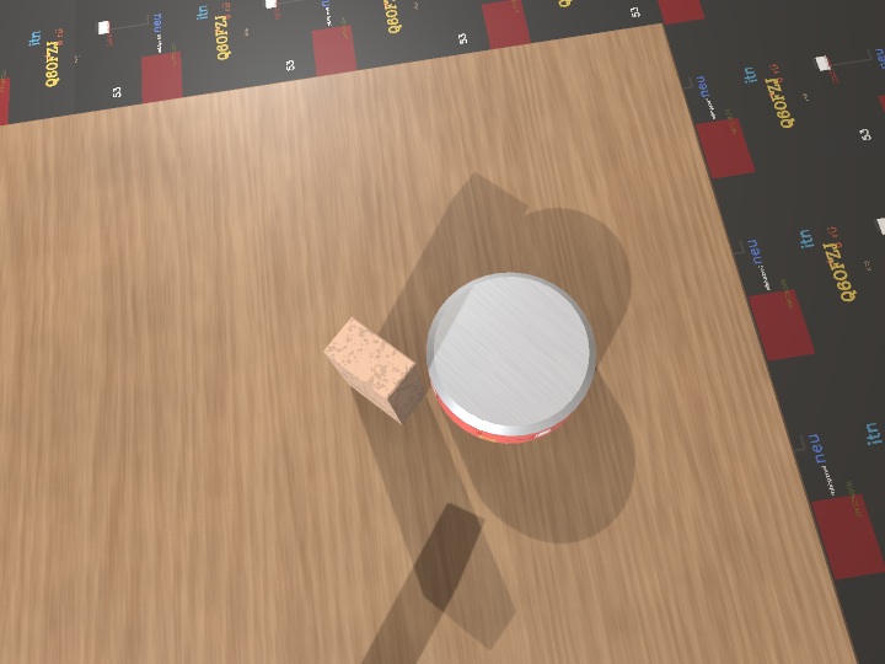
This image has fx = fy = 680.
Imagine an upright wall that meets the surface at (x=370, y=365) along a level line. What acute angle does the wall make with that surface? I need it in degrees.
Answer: 90 degrees
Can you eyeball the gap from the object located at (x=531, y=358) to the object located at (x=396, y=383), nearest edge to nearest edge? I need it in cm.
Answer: 0.5 cm
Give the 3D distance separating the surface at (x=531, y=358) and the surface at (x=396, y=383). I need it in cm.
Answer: 7.4 cm
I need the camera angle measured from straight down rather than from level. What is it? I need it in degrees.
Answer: 17 degrees
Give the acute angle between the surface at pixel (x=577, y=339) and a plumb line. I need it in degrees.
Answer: 90 degrees
